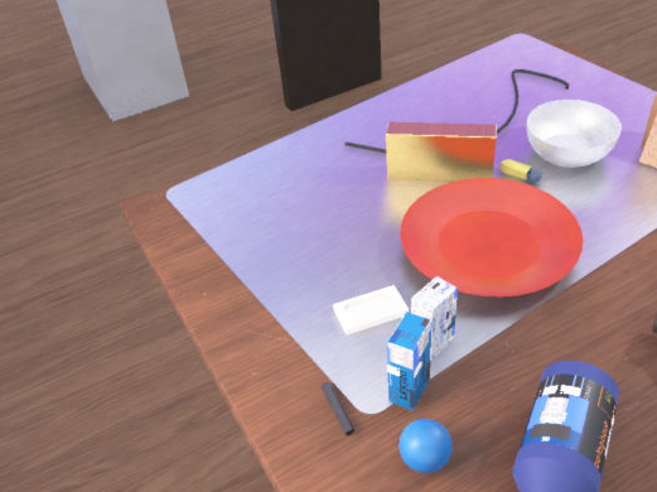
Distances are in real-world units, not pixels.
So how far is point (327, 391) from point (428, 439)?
4.6 inches
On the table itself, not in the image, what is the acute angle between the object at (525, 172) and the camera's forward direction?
49 degrees
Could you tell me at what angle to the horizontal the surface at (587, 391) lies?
11 degrees
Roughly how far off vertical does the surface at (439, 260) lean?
69 degrees
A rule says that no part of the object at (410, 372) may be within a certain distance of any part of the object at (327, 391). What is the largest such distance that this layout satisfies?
1.6 inches
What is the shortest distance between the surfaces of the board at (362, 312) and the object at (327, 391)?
2.4 inches
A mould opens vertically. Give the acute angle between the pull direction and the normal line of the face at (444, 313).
90 degrees
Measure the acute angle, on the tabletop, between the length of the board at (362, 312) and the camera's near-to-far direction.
75 degrees
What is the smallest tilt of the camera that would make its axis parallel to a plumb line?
48 degrees
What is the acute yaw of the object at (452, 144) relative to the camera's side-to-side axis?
10 degrees
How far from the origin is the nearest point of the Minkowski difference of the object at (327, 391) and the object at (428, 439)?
1.8 inches
